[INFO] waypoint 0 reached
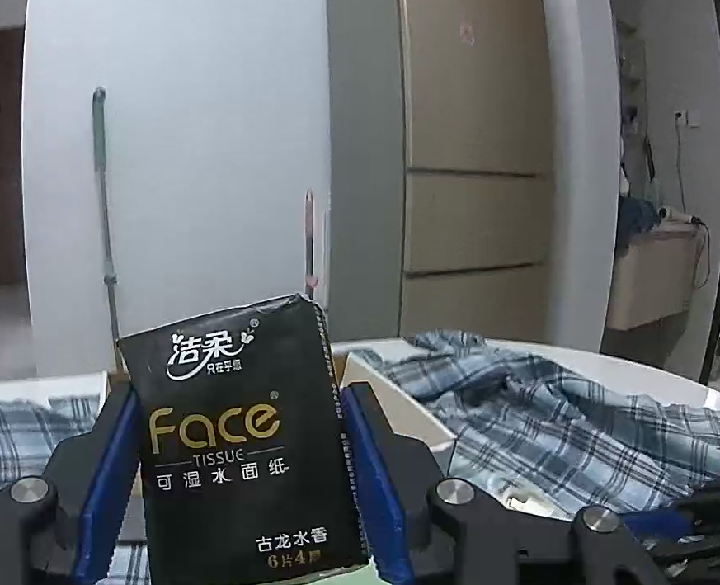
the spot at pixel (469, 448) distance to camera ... 41 centimetres
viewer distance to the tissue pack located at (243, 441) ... 10 centimetres
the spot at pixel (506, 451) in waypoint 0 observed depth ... 42 centimetres
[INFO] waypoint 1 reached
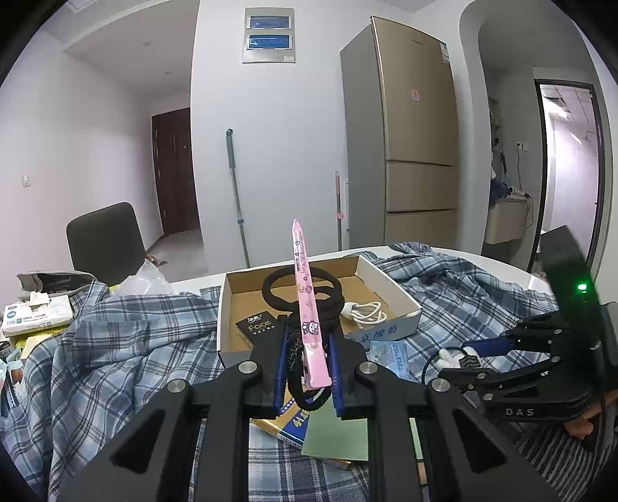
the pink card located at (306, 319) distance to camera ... 10 centimetres
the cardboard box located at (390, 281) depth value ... 34 centimetres
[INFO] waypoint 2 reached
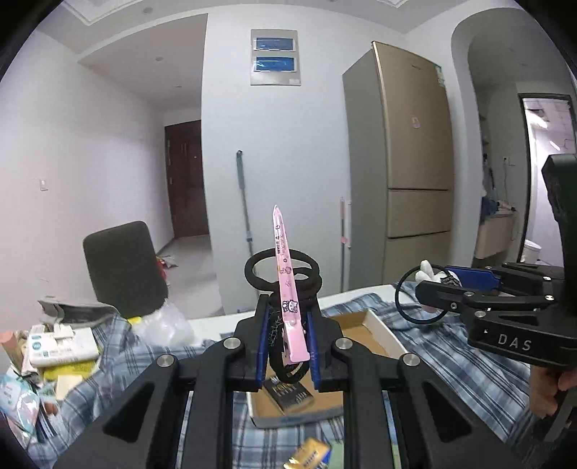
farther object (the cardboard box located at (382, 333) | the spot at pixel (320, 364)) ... the cardboard box located at (382, 333)
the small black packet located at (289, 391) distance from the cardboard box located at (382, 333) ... 20 centimetres
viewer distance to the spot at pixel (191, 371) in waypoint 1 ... 22 centimetres
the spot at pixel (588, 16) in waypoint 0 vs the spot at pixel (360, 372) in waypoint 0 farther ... the spot at pixel (588, 16) in waypoint 0
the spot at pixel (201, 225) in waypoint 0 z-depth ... 145 centimetres
